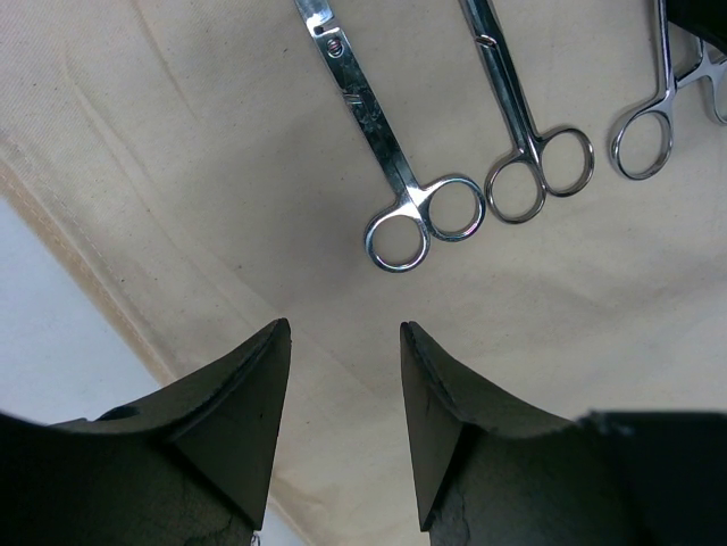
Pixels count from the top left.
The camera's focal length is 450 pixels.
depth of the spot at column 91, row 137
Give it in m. approx. 0.152 m
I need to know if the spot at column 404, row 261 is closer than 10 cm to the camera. nope
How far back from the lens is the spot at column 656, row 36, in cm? approx. 17.0 cm
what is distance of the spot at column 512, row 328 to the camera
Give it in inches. approx. 8.3 in
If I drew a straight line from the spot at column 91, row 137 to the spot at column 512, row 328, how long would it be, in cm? approx. 18.9 cm
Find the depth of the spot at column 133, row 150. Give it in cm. approx. 15.6 cm
